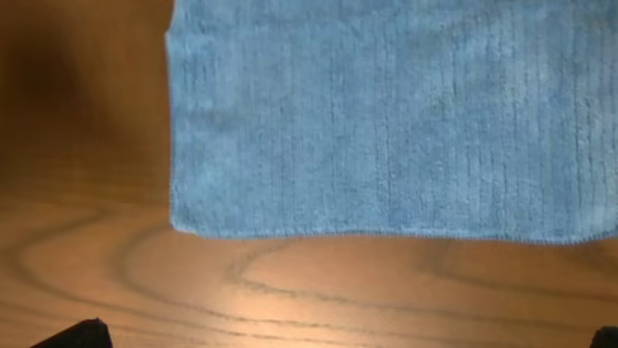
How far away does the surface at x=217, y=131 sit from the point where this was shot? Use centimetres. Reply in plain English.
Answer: The surface at x=217, y=131 sits about 35.5 centimetres away.
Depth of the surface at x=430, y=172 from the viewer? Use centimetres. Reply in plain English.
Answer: Estimated at 31.6 centimetres.
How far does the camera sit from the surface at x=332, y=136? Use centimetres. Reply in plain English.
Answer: That's 33.4 centimetres.
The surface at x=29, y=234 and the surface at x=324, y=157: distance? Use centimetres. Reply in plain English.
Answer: Approximately 24.7 centimetres.
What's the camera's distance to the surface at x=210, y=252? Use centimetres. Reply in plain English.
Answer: The surface at x=210, y=252 sits about 35.9 centimetres away.
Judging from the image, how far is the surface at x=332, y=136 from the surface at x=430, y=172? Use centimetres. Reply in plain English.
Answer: The distance is about 7.0 centimetres.
